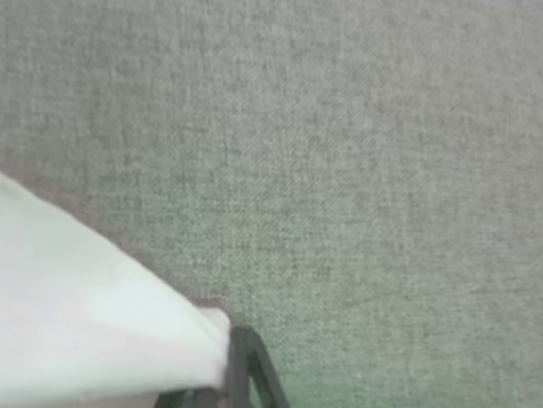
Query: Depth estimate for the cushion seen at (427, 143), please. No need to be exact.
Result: 14 cm
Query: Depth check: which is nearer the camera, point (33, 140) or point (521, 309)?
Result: point (33, 140)
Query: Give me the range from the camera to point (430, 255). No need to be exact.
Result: 13 cm
